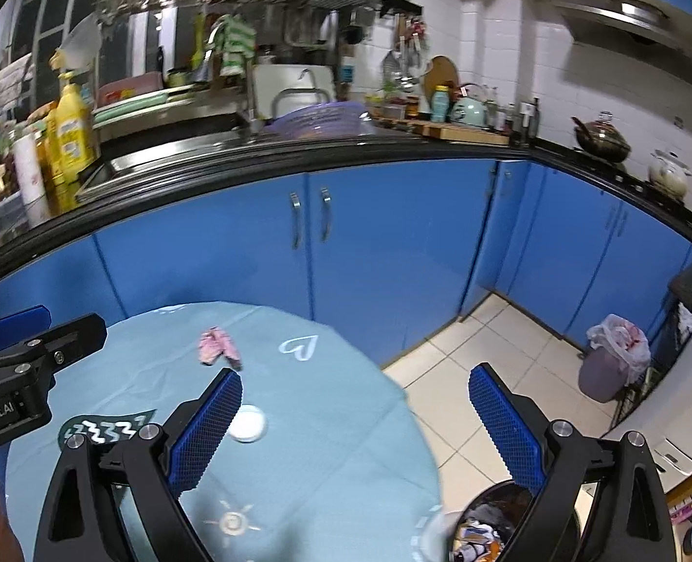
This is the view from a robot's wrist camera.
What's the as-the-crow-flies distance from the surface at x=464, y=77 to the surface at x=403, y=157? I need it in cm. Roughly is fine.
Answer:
119 cm
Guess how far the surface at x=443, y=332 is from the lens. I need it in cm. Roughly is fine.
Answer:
125 cm
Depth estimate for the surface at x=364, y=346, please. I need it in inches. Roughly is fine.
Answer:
36 in
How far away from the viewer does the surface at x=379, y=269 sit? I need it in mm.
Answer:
766 mm
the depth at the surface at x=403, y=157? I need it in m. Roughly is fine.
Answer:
0.63 m
